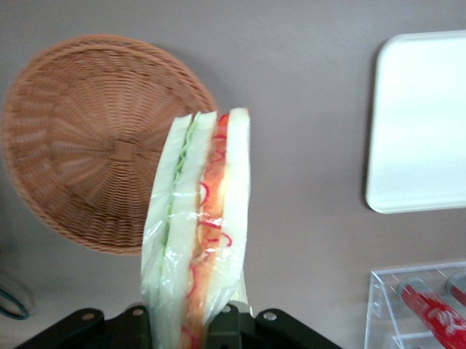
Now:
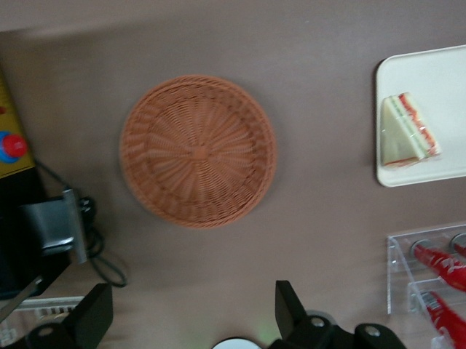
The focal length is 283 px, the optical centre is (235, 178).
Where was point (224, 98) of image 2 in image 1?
[159, 75]
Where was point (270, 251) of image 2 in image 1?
hidden
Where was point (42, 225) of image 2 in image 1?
out of view
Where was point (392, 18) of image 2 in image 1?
out of view
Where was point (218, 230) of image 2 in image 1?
hidden
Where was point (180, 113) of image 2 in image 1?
[97, 93]
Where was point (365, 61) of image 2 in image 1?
[364, 40]
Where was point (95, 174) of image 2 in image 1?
out of view
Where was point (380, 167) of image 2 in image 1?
[370, 187]
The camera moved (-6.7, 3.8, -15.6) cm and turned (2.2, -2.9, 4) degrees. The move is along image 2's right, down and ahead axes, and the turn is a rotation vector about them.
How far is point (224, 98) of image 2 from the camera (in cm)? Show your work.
In image 1: (159, 75)
Lens distortion: small
Without the rotation = (159, 75) rotated by (-2.2, 2.9, -4) degrees = (169, 93)
Parallax in x = 169 − 224 = -55 px
Pixels from centre = 169 − 235 = -66 px
Depth = (focal length × move right − pixels from centre × move ahead) / parallax = (283 × (-6.7) − (-66) × (-15.6)) / (-55) = (-1896.1 − 1029.6) / (-55) = -2925.7 / (-55) = 53.2 cm
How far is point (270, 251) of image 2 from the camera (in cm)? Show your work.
In image 1: hidden, so can't triangulate
Depth ≈ 65.1 cm
